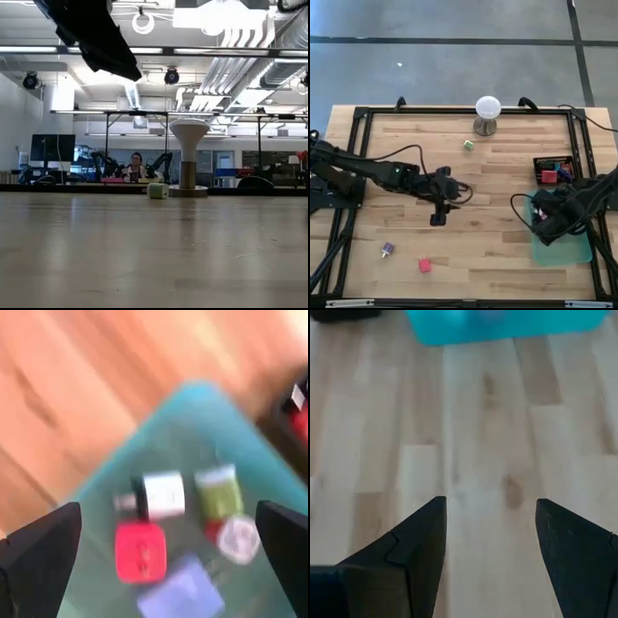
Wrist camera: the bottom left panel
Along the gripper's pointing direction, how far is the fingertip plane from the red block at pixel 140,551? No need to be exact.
The fingertips would draw level with the red block at pixel 140,551 after a forward move of 2 in.
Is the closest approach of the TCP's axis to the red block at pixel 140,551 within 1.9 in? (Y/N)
N
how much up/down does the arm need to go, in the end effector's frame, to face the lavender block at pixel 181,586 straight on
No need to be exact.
For the arm to point straight at the lavender block at pixel 181,586, its up/down shift in the gripper's own frame is 4 in down.
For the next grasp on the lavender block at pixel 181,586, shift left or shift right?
To bring the tool in line with the lavender block at pixel 181,586, nudge it right.
